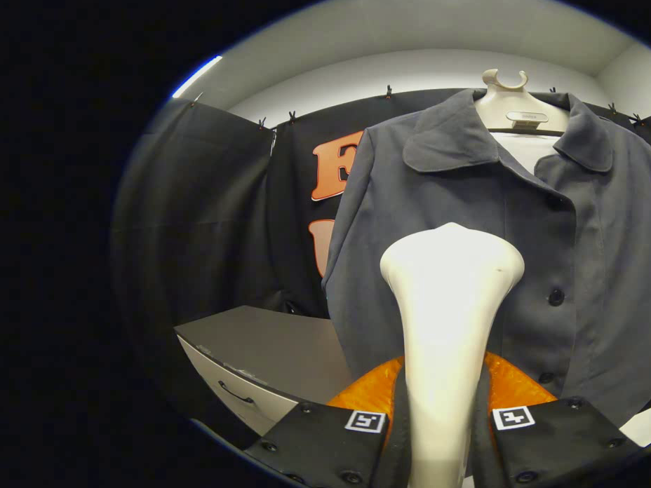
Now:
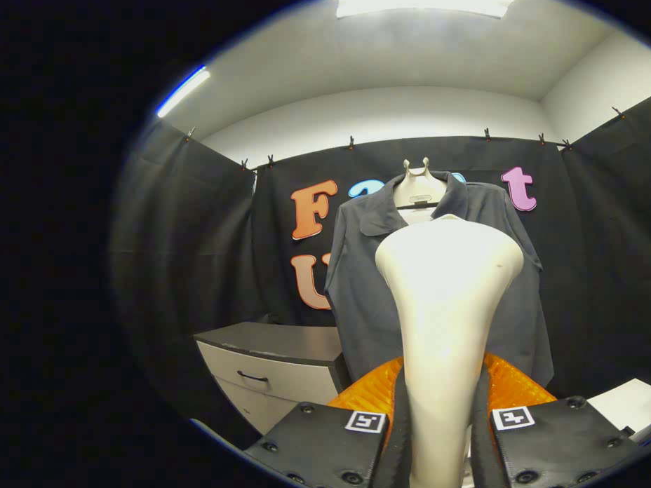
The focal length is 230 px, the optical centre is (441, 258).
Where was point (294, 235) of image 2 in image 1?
[313, 196]
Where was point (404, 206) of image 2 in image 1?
[497, 128]
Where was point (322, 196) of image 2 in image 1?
[350, 149]
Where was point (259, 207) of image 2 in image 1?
[277, 167]
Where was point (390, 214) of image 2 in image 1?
[473, 132]
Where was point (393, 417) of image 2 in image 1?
on the gripper
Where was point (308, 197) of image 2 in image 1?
[333, 151]
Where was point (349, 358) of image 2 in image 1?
hidden
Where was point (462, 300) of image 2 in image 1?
moved
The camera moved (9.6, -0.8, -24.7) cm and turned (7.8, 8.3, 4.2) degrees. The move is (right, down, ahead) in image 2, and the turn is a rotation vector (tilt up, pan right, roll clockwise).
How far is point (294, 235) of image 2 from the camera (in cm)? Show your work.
In image 1: (313, 196)
Lens distortion: too large to triangulate
Depth ≈ 107.6 cm
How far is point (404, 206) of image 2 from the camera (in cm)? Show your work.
In image 1: (497, 128)
Lens distortion: too large to triangulate
Depth ≈ 48.9 cm
